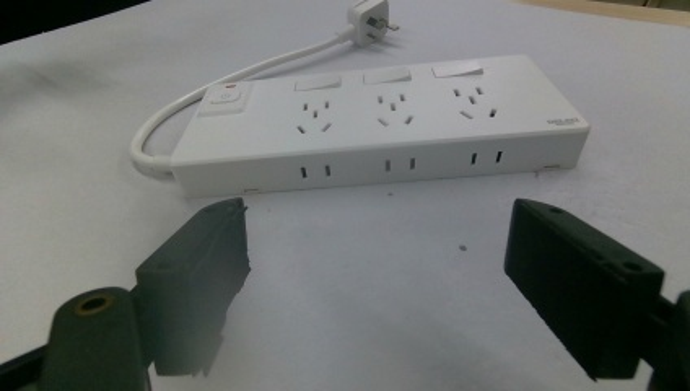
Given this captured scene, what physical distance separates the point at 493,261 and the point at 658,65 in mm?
223

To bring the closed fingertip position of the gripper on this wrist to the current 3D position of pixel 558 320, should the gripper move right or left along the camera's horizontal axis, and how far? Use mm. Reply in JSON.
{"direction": "right", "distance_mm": 38}

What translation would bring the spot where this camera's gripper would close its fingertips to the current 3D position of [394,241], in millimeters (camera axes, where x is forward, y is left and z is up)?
(52, -14, -15)

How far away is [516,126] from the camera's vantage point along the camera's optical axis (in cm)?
17.5

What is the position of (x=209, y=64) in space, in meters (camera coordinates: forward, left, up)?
(0.325, 0.125, 0.120)

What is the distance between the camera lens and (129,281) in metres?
0.162

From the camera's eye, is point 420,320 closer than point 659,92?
Yes

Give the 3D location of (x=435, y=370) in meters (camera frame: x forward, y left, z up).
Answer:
(0.123, -0.032, -0.061)

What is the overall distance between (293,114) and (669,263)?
18.6 centimetres

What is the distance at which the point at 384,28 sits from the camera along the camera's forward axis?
300mm

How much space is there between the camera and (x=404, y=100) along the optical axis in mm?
204

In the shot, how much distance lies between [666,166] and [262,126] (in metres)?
0.213

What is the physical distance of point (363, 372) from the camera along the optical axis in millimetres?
125

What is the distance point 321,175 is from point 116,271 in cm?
10.9

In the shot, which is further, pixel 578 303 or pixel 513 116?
pixel 513 116

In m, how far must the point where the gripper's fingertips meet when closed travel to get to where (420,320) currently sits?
0.052

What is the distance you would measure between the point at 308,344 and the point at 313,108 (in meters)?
0.128

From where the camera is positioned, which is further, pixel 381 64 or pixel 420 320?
pixel 381 64

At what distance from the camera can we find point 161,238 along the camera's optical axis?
0.179 m

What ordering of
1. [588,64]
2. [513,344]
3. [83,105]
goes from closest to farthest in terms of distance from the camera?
[513,344] < [588,64] < [83,105]

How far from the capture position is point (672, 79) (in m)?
0.238

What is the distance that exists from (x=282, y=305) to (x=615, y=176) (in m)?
0.176

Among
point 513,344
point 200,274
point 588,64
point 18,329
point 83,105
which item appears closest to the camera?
point 200,274

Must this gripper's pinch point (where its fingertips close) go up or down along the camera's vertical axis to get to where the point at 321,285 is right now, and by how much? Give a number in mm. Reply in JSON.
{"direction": "down", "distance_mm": 32}

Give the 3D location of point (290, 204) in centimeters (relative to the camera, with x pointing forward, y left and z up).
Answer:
(18.7, 2.8, -0.5)

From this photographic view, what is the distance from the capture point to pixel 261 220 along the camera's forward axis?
0.595ft

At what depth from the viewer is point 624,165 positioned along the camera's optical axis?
0.185m
